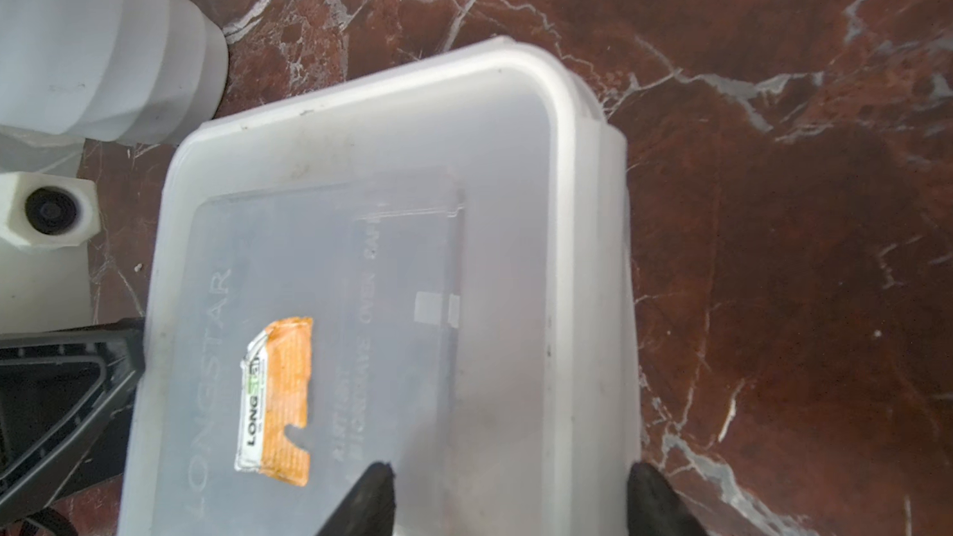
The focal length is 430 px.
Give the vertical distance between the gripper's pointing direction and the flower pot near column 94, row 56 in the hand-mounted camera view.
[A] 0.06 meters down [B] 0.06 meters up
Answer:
B
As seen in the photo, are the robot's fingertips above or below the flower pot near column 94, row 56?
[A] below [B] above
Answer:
A
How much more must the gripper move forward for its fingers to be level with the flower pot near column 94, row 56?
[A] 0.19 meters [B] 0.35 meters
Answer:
A
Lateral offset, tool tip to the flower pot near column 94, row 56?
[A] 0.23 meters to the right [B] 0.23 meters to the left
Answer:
B
